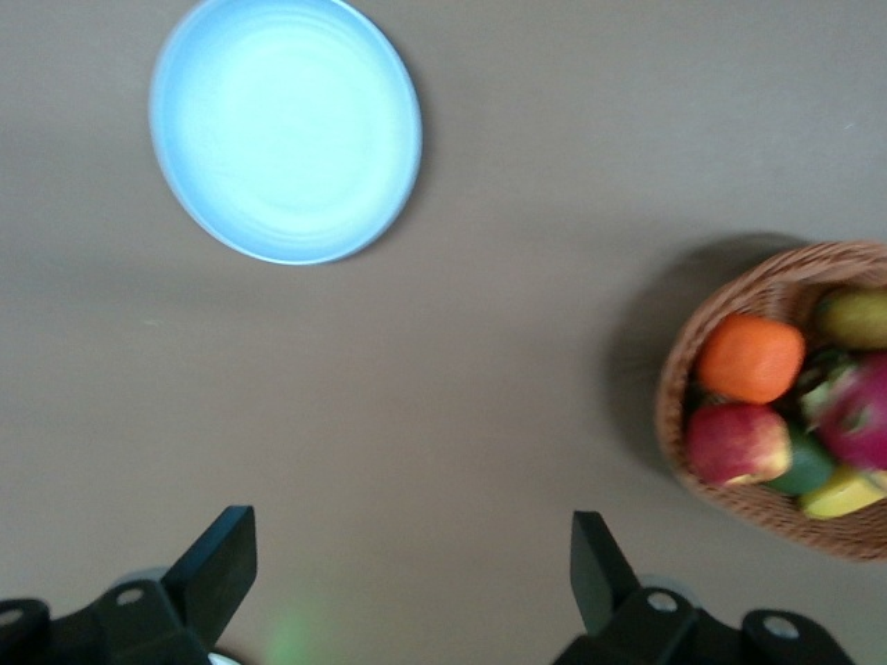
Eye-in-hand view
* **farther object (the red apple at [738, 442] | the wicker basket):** the wicker basket
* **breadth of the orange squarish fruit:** 7.2 centimeters
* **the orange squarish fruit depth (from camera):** 40.2 centimeters
